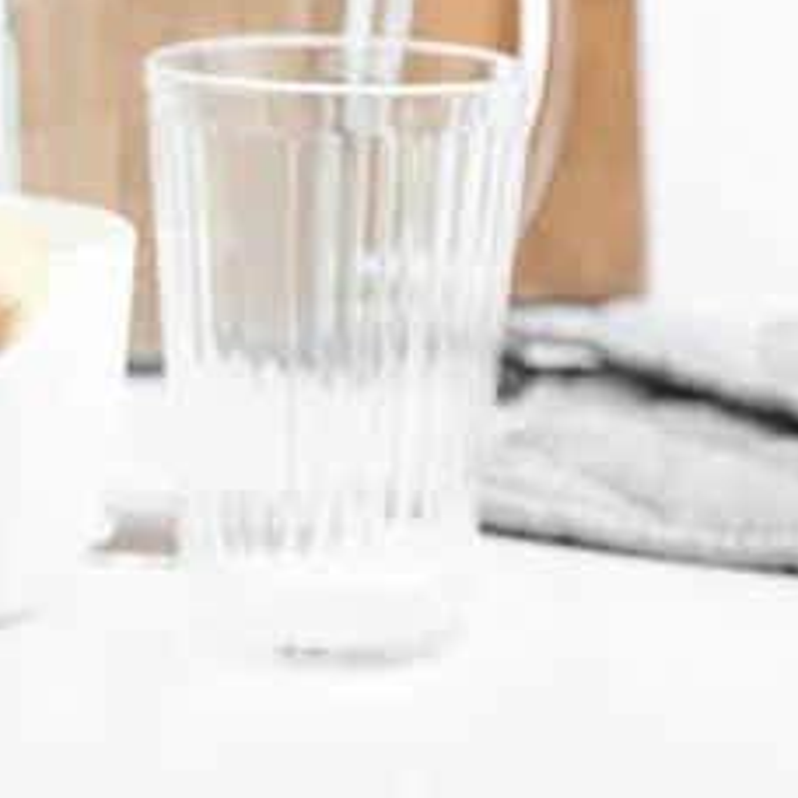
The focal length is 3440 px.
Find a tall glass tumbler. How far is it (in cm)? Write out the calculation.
Position in the image: (334, 323)
Opposite edges: (327, 652), (334, 43)
Size in the image = √((334 − 327)² + (652 − 43)²) = 609 px
Physical size ≈ 12.8 cm
Distance from the camera = focal length × physical size ÷ size in the image = 3440 × 12.8 ÷ 609 = 72.3 cm
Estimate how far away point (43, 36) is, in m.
0.800
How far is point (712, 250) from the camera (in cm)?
102.5
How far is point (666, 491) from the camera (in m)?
0.798
